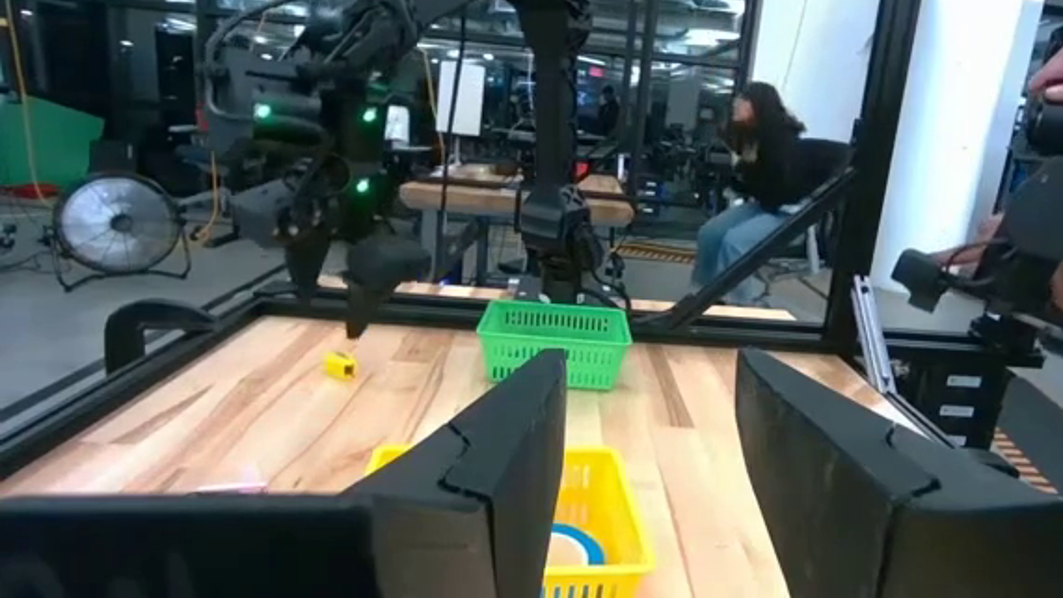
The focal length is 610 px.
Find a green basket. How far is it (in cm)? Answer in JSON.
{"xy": [511, 339], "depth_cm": 59.9}
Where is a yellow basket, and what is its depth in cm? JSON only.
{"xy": [598, 505], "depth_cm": 38.7}
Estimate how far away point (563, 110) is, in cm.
67.4
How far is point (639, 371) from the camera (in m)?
0.67
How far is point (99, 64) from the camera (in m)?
4.43
